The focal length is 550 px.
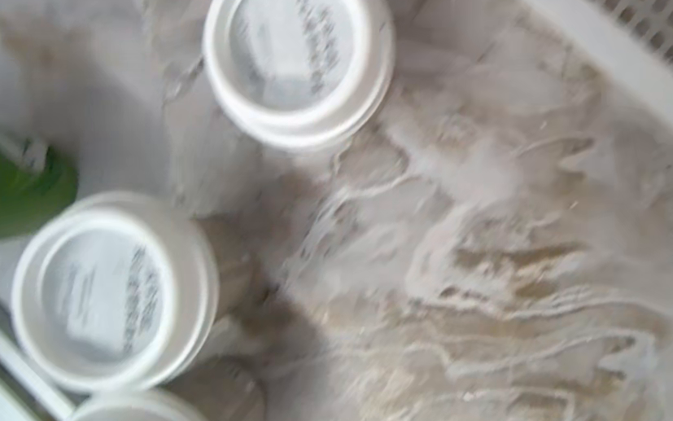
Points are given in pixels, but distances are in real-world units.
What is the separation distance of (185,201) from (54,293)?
0.078m

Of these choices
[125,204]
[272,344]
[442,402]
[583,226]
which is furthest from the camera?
[272,344]

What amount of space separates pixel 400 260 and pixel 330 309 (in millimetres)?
42

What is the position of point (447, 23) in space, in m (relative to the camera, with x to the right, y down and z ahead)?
(0.057, -0.089, 0.270)

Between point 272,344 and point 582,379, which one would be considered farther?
point 272,344

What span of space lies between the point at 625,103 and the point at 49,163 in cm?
28.2

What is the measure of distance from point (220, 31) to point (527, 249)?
164mm

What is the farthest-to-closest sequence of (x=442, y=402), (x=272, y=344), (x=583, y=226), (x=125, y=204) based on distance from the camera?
1. (x=272, y=344)
2. (x=442, y=402)
3. (x=583, y=226)
4. (x=125, y=204)

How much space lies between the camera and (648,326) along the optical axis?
0.245 meters

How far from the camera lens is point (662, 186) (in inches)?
9.52

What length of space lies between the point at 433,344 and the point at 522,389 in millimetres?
49

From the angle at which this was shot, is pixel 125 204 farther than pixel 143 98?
No

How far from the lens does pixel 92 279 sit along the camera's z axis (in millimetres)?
245

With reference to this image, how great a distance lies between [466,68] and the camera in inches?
10.54

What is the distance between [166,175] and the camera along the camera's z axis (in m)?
0.312

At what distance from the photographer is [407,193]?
0.911 feet

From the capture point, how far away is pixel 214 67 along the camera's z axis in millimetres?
216

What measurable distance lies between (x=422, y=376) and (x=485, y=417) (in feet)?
0.119

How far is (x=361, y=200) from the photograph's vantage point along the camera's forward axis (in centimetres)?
28.4

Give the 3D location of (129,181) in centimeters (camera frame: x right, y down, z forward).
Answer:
(-10.1, -1.5, 31.8)

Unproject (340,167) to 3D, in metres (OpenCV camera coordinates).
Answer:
(0.004, -0.021, 0.287)

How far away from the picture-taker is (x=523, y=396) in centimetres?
26.4
